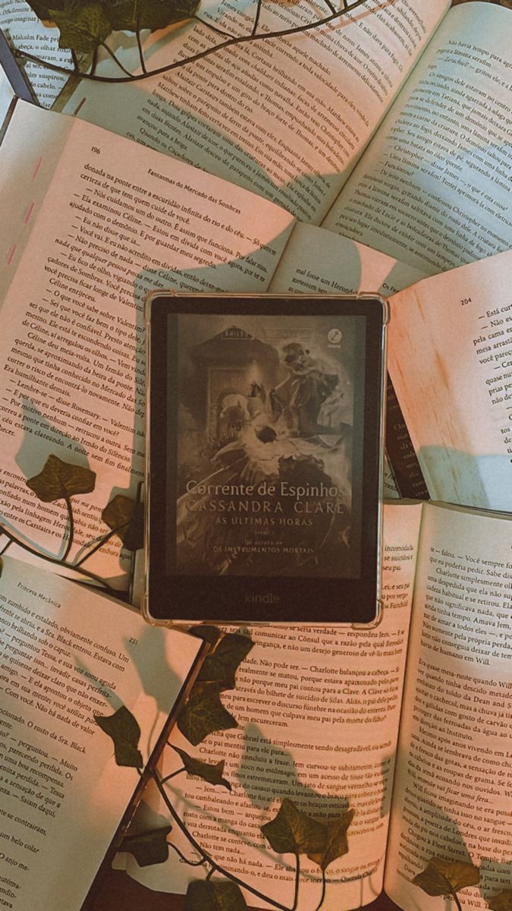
From the viewpoint of this photo, the kindle e-reader at <262, 457> is 594 millimeters away.
Edge to edge, the kindle e-reader at <262, 457> spans 124 millimeters.
Tip to tip, the green leaf at <61, 480> measures about 37 millimeters.
